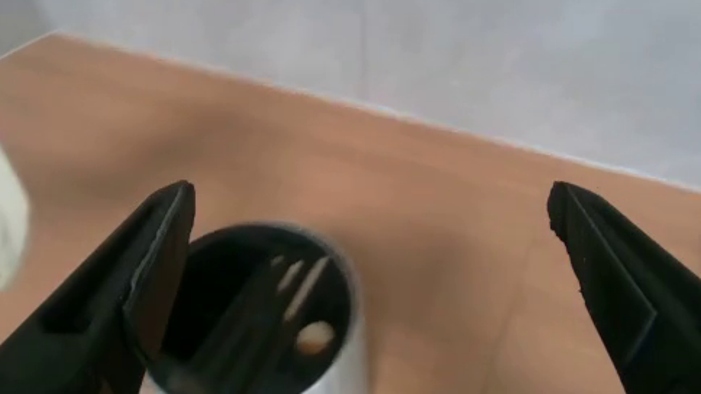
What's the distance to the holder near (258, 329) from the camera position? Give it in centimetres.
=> Depth: 31.0 cm.
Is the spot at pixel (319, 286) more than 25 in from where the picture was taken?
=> No.
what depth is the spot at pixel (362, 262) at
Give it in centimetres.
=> Close to 60.5 cm.
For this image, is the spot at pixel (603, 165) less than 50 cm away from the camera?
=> No.
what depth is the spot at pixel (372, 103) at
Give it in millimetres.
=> I'd estimate 802 mm.
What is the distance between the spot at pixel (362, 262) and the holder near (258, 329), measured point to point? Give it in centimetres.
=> approx 30.4 cm
